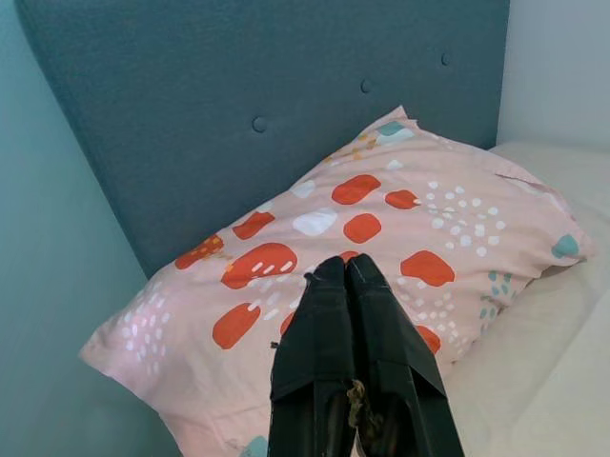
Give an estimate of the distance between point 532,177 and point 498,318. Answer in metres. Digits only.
0.232

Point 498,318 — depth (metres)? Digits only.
0.521

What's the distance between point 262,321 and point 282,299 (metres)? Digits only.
0.032

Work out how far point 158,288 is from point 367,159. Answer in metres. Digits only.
0.347

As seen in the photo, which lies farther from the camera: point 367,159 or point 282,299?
point 367,159

